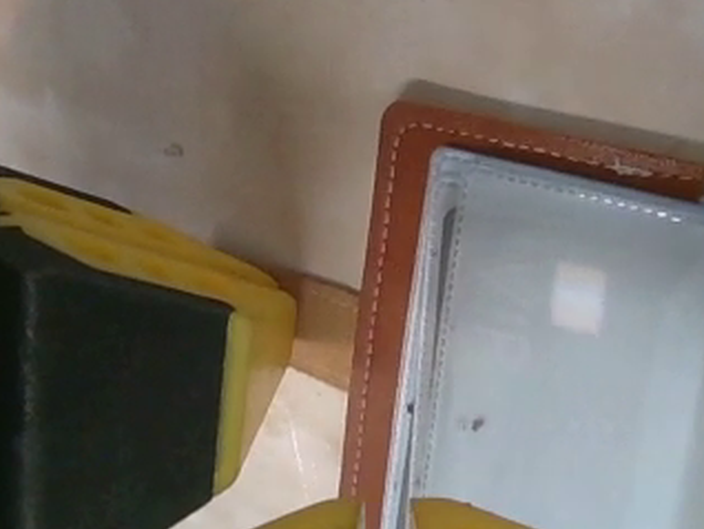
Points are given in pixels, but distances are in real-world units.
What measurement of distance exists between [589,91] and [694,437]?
0.188 ft

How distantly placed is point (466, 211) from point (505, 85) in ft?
0.076

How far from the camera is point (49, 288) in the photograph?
122 mm

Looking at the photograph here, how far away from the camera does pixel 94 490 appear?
138 millimetres

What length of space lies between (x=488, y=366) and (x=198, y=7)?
97 mm

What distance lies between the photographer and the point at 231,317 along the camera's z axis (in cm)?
14.4

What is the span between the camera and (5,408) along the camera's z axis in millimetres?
129

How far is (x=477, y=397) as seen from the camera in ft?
0.515

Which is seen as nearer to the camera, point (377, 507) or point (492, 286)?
point (492, 286)

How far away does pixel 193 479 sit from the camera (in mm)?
151

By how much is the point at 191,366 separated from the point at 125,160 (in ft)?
0.273

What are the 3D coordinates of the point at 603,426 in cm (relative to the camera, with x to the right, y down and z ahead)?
(4.1, 2.6, 14.3)

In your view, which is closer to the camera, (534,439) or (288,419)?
(534,439)

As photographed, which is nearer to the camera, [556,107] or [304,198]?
[556,107]

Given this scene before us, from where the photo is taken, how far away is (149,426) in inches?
5.54

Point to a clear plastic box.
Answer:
(594, 379)

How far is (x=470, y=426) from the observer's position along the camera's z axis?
0.521 ft

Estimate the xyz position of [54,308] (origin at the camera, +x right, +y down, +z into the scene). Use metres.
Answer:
(-0.041, 0.006, 0.123)
